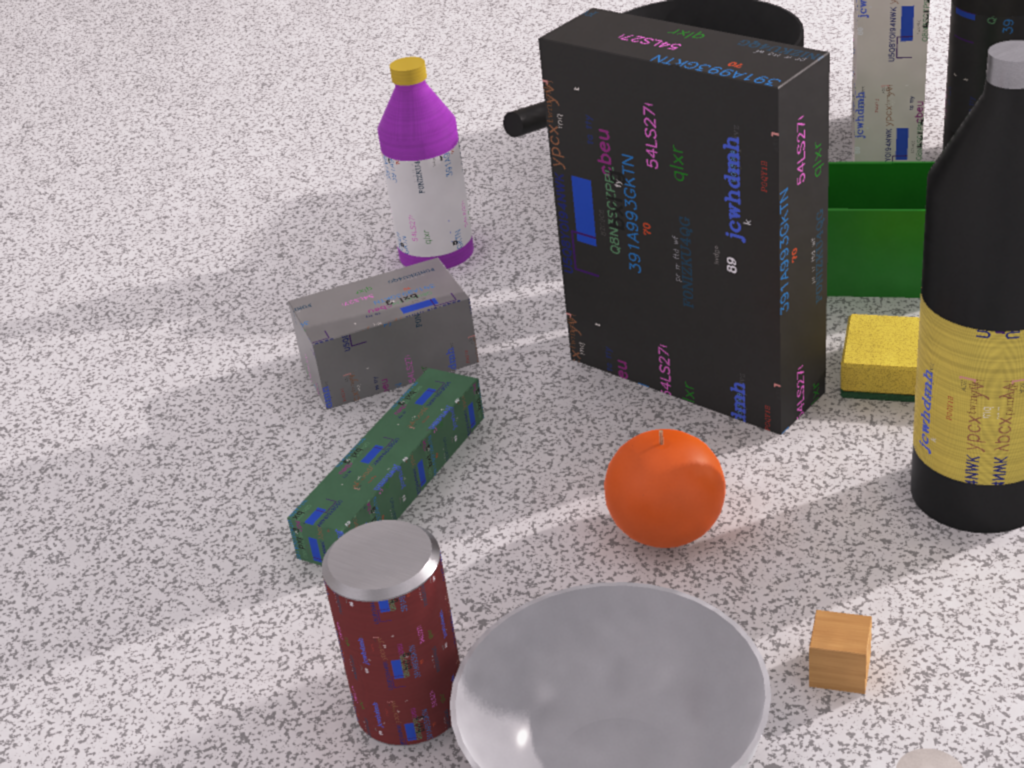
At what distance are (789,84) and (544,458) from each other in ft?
1.05

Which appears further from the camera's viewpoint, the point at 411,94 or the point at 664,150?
the point at 411,94

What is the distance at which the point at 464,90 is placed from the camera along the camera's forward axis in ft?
5.40

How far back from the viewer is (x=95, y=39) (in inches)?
75.02

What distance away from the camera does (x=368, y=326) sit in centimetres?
113.9

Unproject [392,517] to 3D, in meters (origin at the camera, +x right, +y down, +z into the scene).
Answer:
(-0.083, 0.092, 1.033)

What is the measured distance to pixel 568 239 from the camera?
3.656ft

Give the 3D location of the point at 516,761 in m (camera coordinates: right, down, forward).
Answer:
(0.003, 0.210, 0.833)

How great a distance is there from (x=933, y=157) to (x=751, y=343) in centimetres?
45.7

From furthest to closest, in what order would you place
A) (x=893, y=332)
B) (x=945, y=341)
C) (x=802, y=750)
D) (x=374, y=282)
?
(x=374, y=282)
(x=893, y=332)
(x=945, y=341)
(x=802, y=750)

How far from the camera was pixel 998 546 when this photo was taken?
37.55 inches

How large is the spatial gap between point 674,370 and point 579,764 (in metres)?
0.36

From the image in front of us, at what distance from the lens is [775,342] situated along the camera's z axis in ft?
3.38

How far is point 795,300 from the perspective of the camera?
1.03 m

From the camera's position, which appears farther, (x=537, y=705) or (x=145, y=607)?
(x=145, y=607)

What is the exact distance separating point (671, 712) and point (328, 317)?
0.45 meters

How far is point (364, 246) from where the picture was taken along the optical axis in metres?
1.37
